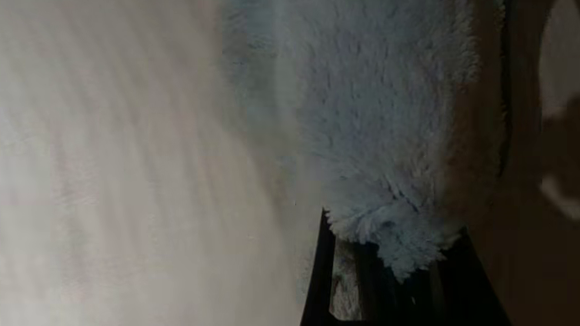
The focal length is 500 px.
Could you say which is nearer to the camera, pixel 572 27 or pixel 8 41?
pixel 572 27

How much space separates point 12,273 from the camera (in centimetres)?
27.4

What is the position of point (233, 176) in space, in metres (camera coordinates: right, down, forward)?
(-0.028, 0.007, 0.252)

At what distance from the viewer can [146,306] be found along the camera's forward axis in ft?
0.85

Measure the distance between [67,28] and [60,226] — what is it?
0.10m

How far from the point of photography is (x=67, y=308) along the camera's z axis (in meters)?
0.27

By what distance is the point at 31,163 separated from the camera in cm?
27.3

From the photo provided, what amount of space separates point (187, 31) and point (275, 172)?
83 mm

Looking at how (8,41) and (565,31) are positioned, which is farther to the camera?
(8,41)

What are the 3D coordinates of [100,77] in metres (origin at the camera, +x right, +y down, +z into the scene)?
(-0.095, -0.043, 0.267)

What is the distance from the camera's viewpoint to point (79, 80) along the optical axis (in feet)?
0.88

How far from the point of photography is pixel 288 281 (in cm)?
24.6

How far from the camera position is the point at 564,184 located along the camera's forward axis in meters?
0.22

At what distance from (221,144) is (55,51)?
0.328ft

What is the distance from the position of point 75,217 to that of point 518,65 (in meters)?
0.23

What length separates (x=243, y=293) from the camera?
25.0 centimetres
